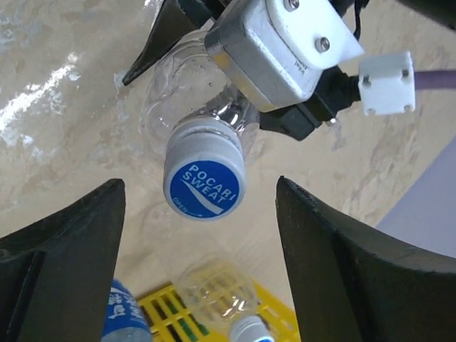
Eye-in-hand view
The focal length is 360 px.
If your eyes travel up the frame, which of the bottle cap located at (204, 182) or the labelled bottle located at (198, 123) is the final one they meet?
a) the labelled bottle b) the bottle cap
a
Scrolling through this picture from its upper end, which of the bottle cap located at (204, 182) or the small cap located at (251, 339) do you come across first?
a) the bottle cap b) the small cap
a
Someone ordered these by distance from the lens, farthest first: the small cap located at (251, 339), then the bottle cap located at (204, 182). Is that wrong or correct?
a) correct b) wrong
a
